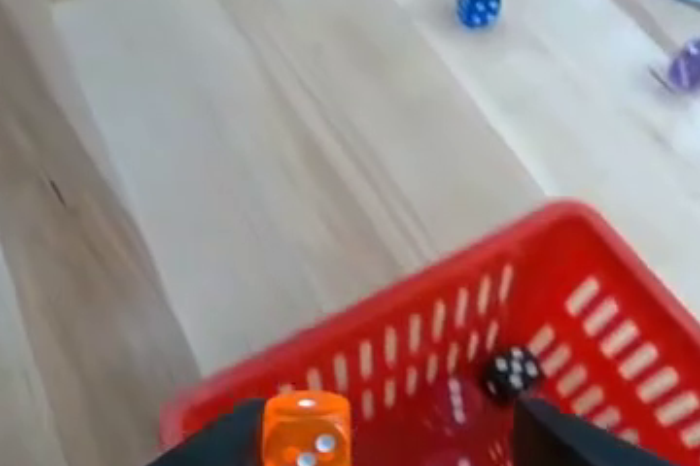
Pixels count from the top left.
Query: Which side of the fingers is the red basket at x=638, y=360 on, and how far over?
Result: right 2.5 inches
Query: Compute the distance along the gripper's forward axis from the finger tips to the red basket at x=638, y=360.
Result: 1.7 inches
